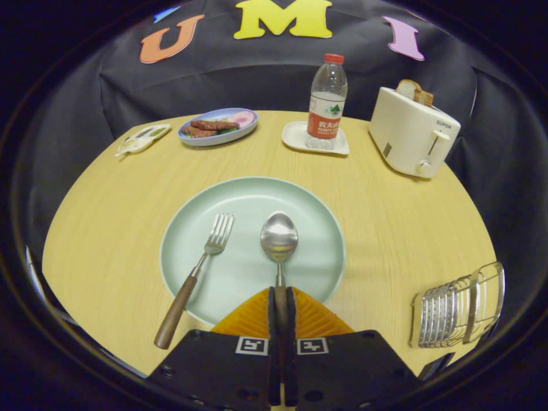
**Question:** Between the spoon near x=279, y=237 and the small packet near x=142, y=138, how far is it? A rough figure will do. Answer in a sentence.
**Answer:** In the real scene, the small packet near x=142, y=138 and the spoon near x=279, y=237 are separated by 54 centimeters, point to point.

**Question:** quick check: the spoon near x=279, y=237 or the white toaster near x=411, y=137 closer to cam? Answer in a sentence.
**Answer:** Of the spoon near x=279, y=237 and the white toaster near x=411, y=137, nearest the camera position is the spoon.

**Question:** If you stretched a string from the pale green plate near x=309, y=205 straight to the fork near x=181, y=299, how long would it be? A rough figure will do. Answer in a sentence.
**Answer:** The direct distance between the pale green plate near x=309, y=205 and the fork near x=181, y=299 works out to 19 centimeters.

